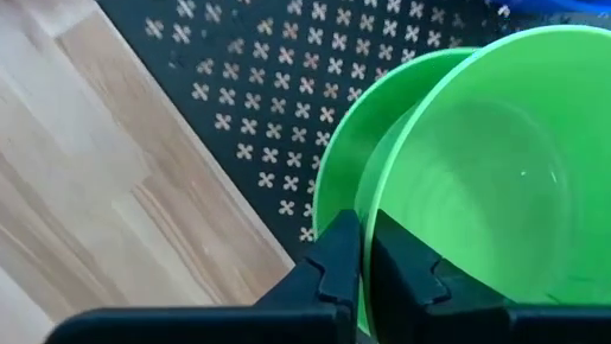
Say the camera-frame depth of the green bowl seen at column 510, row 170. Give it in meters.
0.136 m
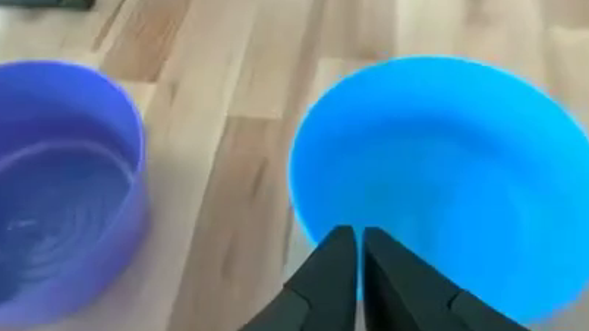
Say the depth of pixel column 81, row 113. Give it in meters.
0.224 m
